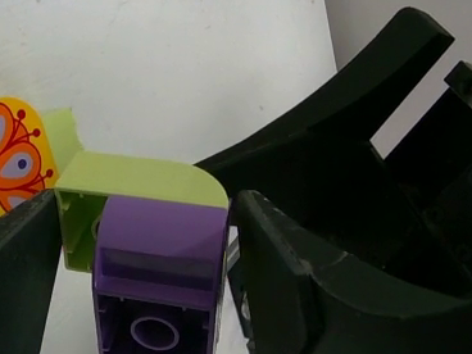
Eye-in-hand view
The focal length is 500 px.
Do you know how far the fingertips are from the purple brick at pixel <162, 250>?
Approx. 1.1 in
